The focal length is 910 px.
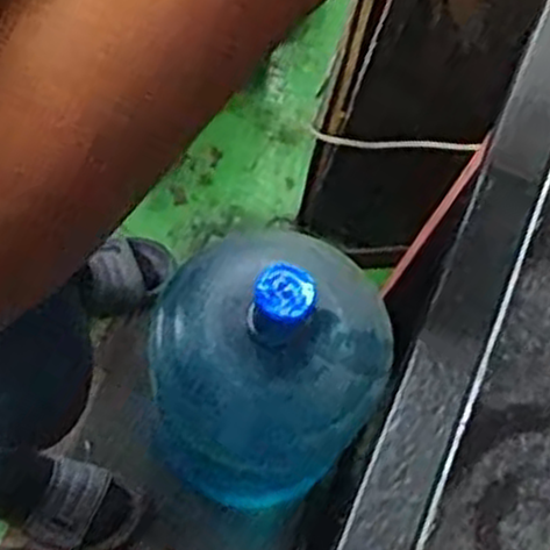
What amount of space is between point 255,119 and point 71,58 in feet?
4.08

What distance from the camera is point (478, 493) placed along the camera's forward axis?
20.5 centimetres

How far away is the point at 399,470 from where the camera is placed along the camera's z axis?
12.65 inches

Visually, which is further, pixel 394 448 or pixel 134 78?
pixel 394 448

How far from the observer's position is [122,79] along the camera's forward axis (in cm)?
24.5

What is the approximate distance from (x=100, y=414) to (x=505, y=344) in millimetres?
1083

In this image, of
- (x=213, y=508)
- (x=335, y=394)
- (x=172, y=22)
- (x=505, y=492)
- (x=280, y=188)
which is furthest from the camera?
(x=280, y=188)

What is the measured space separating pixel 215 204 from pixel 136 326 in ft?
0.78

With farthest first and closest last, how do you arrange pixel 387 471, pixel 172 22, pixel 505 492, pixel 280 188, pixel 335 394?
pixel 280 188 → pixel 335 394 → pixel 387 471 → pixel 172 22 → pixel 505 492

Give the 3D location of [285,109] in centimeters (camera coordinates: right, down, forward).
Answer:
(1.4, -26.6, 148.5)

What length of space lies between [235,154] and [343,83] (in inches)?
14.97

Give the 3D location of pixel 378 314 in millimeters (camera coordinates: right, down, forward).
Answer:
(106, 42, 969)

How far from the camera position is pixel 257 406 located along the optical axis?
92.4cm

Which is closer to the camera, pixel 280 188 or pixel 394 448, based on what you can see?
pixel 394 448

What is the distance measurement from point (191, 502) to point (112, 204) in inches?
39.05

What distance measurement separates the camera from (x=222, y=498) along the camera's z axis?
121.8 centimetres

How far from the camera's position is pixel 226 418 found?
0.94 m

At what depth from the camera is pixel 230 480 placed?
123.6 centimetres

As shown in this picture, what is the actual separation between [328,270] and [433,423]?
65.2 cm

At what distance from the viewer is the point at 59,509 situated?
116.3 centimetres

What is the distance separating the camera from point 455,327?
1.134 feet

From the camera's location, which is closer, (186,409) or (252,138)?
(186,409)

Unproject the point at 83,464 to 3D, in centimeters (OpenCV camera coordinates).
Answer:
(-26.1, 25.8, 120.6)
